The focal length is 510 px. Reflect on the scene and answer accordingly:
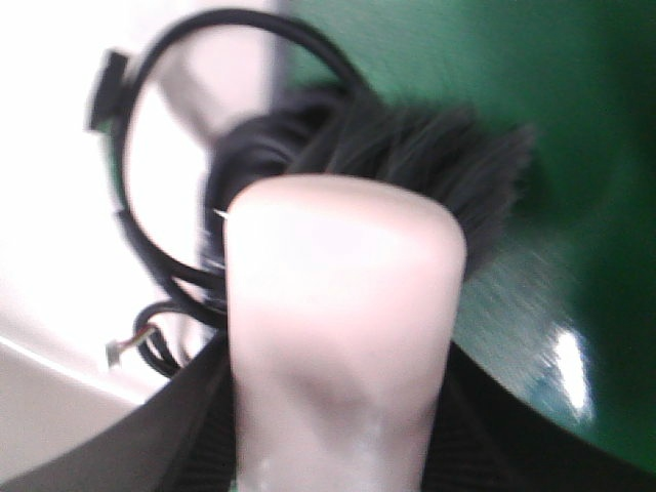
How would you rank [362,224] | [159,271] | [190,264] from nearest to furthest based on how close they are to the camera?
1. [362,224]
2. [159,271]
3. [190,264]

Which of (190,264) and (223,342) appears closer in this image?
(223,342)

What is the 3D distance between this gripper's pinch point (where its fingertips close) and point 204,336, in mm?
173

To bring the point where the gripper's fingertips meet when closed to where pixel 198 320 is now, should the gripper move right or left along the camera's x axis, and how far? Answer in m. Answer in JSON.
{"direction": "left", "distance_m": 0.051}

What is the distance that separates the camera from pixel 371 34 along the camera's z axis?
158mm

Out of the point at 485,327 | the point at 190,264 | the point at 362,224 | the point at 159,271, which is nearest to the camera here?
the point at 362,224

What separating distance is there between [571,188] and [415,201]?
0.079 metres

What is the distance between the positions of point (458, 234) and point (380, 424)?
0.038 meters

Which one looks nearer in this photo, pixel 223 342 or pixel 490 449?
pixel 490 449

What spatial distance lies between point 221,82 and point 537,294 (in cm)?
13.3

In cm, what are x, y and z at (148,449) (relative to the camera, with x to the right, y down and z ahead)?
(-2.4, 3.0, 6.9)

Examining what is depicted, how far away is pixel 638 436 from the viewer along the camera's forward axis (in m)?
0.161

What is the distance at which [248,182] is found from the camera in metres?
0.172

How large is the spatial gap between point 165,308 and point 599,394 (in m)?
0.183

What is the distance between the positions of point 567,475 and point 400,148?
86 millimetres

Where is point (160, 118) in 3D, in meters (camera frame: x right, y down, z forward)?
(-0.067, -0.045, 0.204)

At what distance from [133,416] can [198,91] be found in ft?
0.469

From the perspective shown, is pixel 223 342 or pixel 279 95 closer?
pixel 223 342

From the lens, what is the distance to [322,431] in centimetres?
9.5

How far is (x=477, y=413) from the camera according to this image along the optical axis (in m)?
0.083

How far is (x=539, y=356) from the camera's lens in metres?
0.166

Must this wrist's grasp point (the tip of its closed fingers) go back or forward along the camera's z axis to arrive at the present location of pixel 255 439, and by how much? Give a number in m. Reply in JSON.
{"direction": "back", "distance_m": 0.021}

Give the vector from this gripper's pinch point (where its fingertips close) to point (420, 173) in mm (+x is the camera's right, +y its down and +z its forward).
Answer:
(23, -44, 5)

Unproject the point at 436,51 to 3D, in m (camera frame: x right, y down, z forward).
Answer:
(0.032, -0.053, 0.152)

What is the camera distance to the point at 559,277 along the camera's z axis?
15.7cm

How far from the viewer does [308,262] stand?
0.294ft

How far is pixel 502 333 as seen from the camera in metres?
0.169
